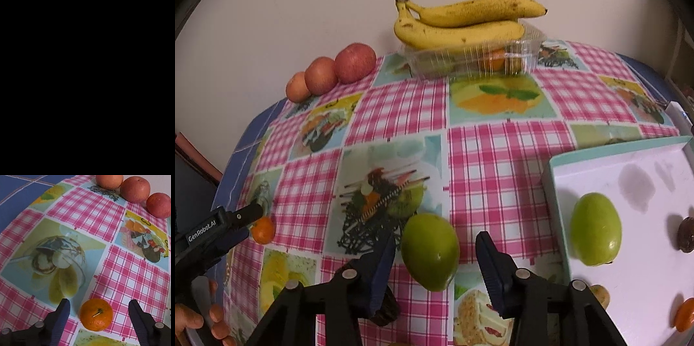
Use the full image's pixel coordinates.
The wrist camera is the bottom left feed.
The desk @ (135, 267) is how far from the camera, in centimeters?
17.6 centimeters or so.

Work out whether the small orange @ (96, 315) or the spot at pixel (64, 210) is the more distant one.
The spot at pixel (64, 210).

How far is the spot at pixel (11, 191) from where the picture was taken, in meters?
The spot at pixel (11, 191) sits about 0.220 meters away.

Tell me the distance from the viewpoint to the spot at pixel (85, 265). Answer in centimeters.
16.4 centimeters or so.

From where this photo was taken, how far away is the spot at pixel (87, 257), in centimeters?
16.9 centimeters or so.

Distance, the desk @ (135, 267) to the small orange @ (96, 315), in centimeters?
Approximately 10.3 centimeters.

